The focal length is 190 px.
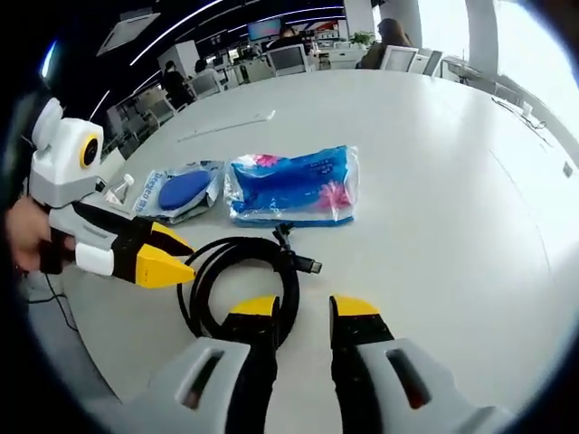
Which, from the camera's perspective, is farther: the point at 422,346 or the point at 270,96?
the point at 270,96

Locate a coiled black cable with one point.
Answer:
(237, 246)

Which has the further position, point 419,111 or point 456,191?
point 419,111

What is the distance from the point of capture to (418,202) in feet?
0.575

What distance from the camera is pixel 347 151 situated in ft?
0.574

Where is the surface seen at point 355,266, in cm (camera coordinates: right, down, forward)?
(4.6, 4.6, 14.8)

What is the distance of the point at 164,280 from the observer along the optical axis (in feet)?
0.335

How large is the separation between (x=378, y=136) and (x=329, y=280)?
9.13 inches

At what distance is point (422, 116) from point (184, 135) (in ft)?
2.103

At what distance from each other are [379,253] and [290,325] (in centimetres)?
9.3

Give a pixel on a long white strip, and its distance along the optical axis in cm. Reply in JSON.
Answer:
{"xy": [226, 127], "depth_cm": 41.0}

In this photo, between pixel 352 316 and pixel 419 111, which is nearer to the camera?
pixel 352 316

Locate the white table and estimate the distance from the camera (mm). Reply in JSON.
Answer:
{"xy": [434, 181], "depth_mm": 189}

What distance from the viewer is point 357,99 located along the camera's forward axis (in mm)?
393

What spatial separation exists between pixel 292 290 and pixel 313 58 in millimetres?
3156

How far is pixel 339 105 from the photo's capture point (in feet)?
1.229

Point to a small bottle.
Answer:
[117,190]

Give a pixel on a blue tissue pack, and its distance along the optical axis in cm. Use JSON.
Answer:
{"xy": [294, 185], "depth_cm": 19.8}

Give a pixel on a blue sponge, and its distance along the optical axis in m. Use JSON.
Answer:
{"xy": [181, 190], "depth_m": 0.252}

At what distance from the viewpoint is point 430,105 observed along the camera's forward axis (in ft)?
1.128

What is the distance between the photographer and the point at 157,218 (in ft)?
0.741

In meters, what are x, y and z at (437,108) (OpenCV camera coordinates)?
(0.341, -0.255, 0.331)

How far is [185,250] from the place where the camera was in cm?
15.4
